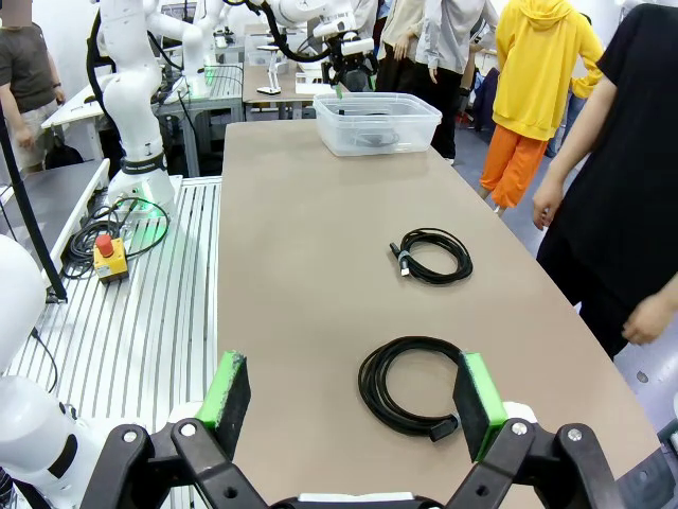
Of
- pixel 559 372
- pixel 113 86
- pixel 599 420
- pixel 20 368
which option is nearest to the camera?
pixel 599 420

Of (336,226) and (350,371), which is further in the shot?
(336,226)

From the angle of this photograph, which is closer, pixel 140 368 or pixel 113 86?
pixel 140 368

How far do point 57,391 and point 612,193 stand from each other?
111.9 cm

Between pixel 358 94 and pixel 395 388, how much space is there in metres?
0.880

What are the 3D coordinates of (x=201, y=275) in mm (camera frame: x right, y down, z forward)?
(-308, 28, 810)

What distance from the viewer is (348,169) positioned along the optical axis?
0.920m

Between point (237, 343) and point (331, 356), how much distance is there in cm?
13.0

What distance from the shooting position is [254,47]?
96.55 inches

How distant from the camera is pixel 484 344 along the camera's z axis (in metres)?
0.533

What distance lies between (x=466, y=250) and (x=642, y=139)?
413mm

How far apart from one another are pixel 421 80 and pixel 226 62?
2357 millimetres

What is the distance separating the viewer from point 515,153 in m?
1.886

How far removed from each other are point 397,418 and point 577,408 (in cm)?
27.1

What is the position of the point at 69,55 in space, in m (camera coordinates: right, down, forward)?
(-2.759, -2.096, 2.766)

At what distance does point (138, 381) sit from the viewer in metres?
0.592

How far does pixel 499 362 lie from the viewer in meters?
0.508

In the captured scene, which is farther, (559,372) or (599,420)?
(559,372)

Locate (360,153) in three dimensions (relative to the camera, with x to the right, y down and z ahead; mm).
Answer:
(51, -285, 976)

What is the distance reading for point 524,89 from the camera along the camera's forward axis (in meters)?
1.607

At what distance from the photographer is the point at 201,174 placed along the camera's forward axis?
2.395 meters

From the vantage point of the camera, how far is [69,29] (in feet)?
8.508

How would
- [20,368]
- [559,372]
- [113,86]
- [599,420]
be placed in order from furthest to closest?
1. [113,86]
2. [20,368]
3. [559,372]
4. [599,420]
